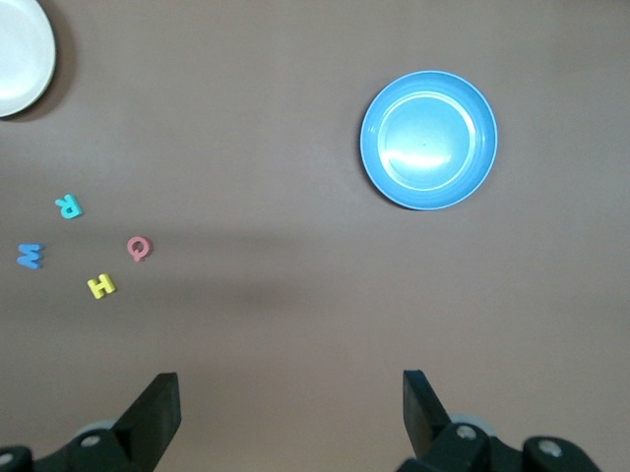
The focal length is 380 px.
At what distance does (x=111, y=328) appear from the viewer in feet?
1.973

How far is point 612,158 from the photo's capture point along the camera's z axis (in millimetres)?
568

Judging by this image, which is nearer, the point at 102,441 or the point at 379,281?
the point at 102,441

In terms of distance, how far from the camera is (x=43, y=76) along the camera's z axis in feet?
1.794

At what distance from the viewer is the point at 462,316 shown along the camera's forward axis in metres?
0.596

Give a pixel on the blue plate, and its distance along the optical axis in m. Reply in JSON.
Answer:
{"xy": [428, 141], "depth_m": 0.563}

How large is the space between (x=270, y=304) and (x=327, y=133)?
276 millimetres

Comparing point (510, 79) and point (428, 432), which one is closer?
point (428, 432)

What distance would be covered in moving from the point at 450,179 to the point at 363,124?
0.154 m

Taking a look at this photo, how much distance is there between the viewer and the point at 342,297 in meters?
0.594

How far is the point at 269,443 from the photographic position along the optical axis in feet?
2.040

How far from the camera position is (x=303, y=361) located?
60.5 centimetres

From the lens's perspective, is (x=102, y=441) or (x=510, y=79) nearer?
(x=102, y=441)

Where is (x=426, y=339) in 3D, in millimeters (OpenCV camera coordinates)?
(173, 162, 600)

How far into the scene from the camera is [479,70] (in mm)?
556

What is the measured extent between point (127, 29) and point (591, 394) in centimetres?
91.3

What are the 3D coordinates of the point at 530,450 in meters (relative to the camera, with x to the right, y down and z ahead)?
(0.054, 0.054, 0.095)

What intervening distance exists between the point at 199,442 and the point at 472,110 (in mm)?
676
